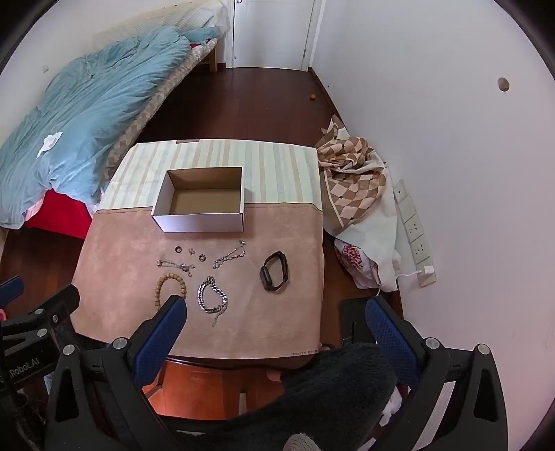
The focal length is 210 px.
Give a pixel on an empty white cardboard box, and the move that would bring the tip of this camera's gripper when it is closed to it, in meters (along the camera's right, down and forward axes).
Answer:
[201, 222], offset (-0.144, -0.062, 0.267)

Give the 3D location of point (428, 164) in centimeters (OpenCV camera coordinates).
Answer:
(55.6, -25.8, 60.2)

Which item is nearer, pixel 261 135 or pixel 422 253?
pixel 422 253

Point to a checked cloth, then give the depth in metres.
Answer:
[354,173], 0.868 metres

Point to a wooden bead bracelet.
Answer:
(160, 283)

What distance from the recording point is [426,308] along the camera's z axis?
24.09 inches

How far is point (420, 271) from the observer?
59.9cm

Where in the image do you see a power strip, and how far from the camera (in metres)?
(413,226), 0.712 metres

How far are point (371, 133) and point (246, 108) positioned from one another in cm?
95.3

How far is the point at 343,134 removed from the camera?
1001 mm

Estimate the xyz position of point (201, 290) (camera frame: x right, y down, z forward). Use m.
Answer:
(-0.141, 0.103, 0.376)

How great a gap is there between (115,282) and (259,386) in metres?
0.61

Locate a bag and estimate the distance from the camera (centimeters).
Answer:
[357, 264], 74.0 centimeters

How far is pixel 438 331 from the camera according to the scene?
53.0 cm

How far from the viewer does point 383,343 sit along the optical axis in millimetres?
85

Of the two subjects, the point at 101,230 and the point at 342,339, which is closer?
the point at 101,230

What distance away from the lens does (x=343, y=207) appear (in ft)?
2.69

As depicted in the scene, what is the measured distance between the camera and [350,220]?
2.682 ft

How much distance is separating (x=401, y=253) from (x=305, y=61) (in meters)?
2.33

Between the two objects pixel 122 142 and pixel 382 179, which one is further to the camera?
pixel 382 179

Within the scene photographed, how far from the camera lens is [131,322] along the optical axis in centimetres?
32.7

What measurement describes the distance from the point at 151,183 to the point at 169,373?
68.9cm

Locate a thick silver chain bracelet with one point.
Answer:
(212, 295)
